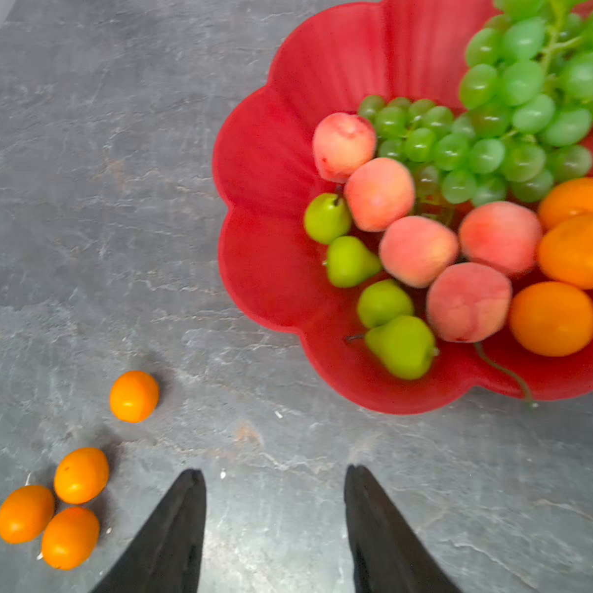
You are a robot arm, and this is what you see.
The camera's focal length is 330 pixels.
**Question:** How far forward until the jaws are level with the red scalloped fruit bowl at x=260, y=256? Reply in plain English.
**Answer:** Roughly 14.0 cm.

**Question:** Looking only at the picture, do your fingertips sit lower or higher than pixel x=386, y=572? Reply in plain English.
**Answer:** The fingertips are higher in the picture.

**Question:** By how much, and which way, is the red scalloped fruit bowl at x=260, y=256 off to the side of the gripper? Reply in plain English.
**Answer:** For the red scalloped fruit bowl at x=260, y=256: 1.0 cm to the left.

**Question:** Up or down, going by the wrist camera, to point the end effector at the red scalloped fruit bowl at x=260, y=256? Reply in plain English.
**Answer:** Should be up.

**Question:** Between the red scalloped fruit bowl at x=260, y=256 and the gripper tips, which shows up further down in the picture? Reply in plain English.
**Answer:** In the picture, the gripper tips appear further down.

